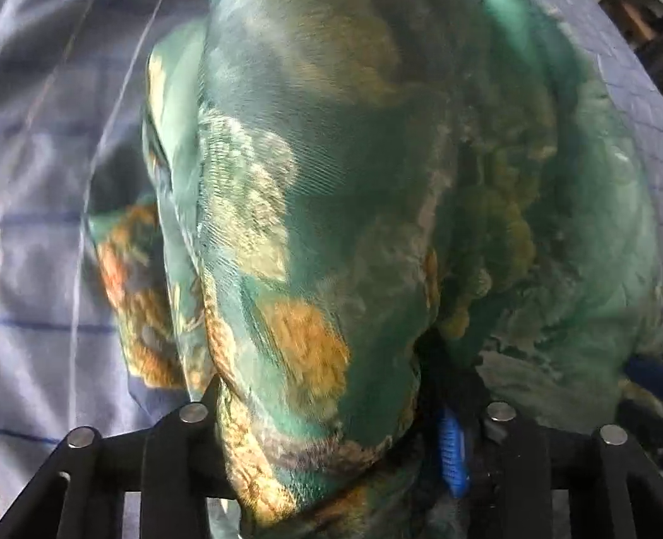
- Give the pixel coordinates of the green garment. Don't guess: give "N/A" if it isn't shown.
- column 346, row 150
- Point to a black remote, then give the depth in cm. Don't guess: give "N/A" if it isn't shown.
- N/A
